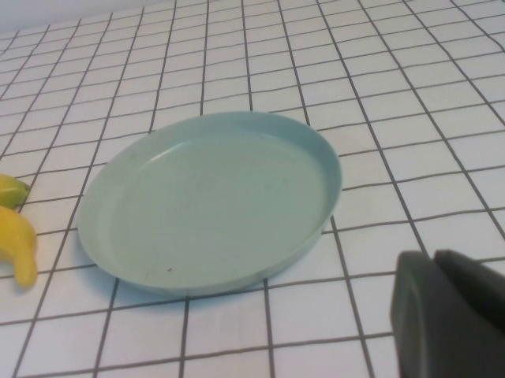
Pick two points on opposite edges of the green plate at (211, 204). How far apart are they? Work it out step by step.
True size ~ 19.7 cm
Edge pixels: (81, 241), (340, 167)
Apparent size = sqrt((340 - 81)**2 + (241 - 167)**2) = 269 px
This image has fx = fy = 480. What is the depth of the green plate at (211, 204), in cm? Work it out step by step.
Distance from the camera = focal length * true size / apparent size = 480 * 19.7 / 269 = 35.2 cm
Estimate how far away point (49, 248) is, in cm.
36.8
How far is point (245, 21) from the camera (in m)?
0.647
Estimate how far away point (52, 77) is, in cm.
60.7
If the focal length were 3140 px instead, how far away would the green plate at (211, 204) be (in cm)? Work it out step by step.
Distance from the camera = focal length * true size / apparent size = 3140 * 19.7 / 269 = 230.0 cm
